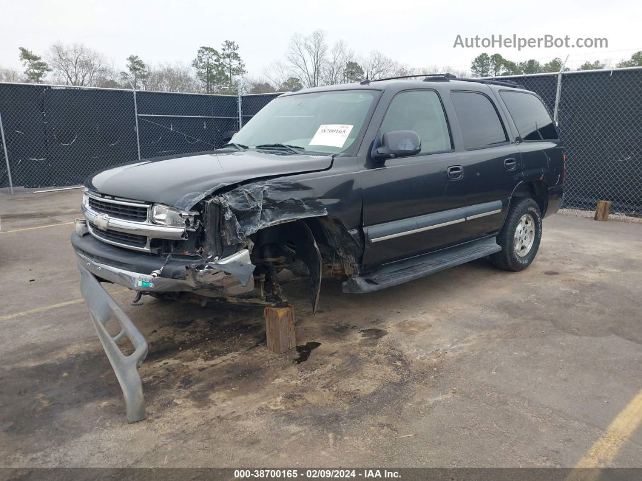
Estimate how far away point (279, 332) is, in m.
3.760
